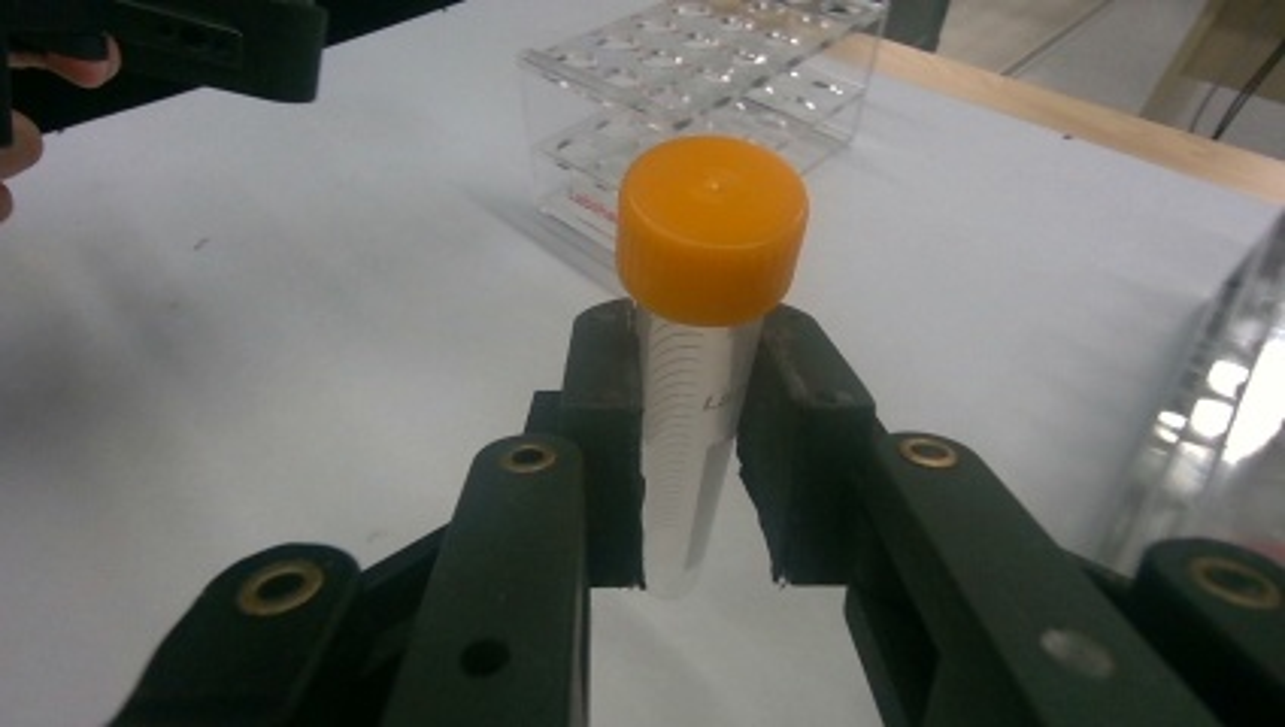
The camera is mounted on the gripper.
Q1. How wide is the orange cap from the gripper's point of view in centimeters? Answer in JSON.
A1. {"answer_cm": 1.9}

Q2. Camera distance of the orange cap in centimeters? Answer in JSON.
A2. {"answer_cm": 6.9}

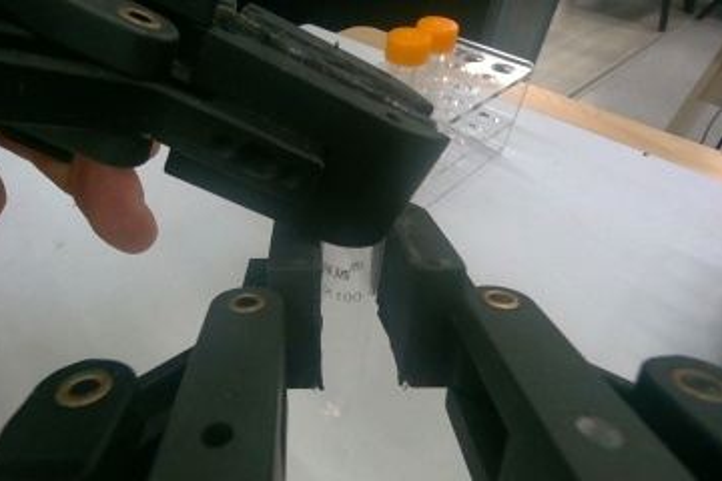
Q3. Camera distance of the orange cap at <410, 41> in centimeters? Answer in JSON.
A3. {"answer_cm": 20.1}

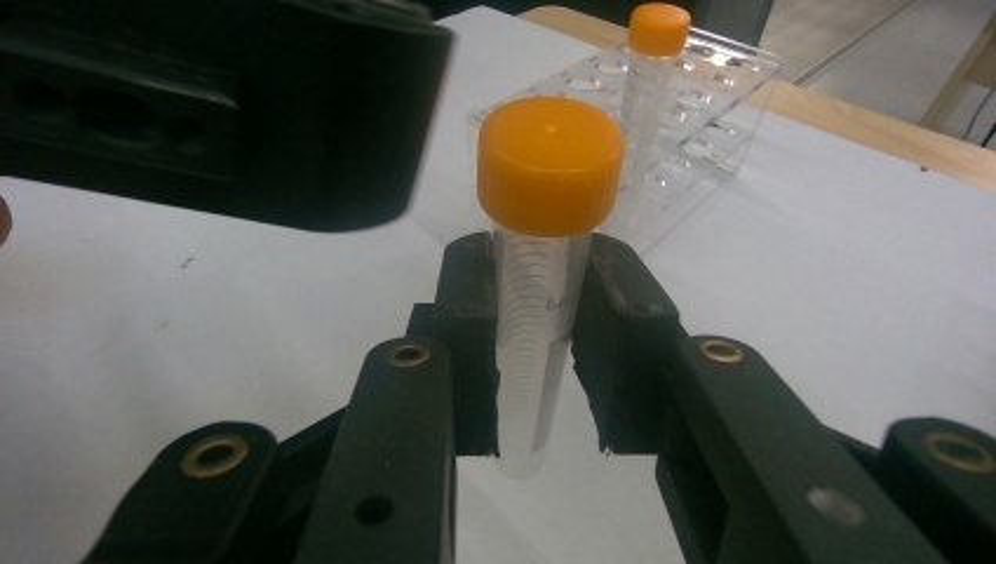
Q4. Camera distance of the orange cap at <550, 146> in centimeters? Answer in JSON.
A4. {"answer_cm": 6.3}

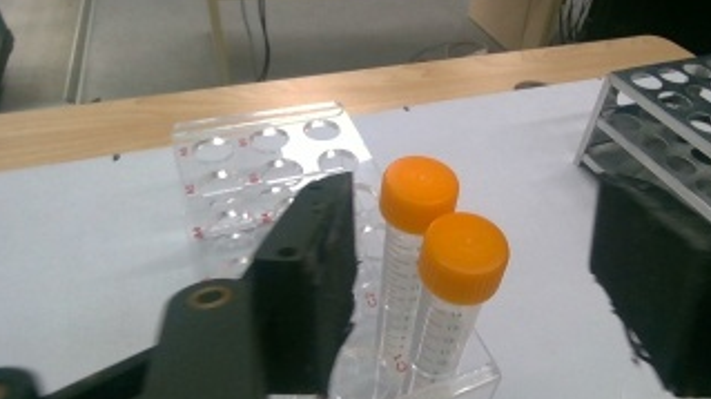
Q5. Camera distance of the orange cap at <462, 257> in centimeters? Answer in JSON.
A5. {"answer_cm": 11.1}

